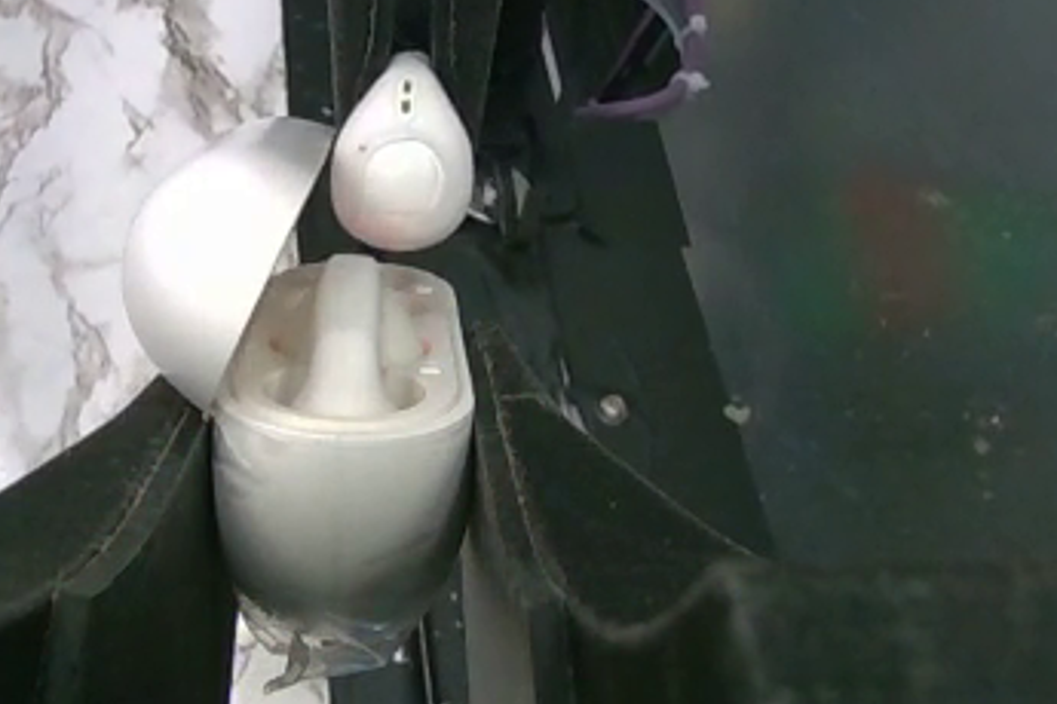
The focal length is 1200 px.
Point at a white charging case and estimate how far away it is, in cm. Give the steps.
Pixel: (338, 497)
Endpoints: (224, 138), (416, 618)
Size in pixels = √((416 − 224)² + (618 − 138)²) = 517 px
Actual size ≈ 4.7 cm
Distance from the camera = focal length × actual size / size in pixels = 1200 × 4.7 / 517 = 10.9 cm
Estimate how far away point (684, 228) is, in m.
0.487
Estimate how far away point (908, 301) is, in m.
0.484
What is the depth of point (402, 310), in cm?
12.0
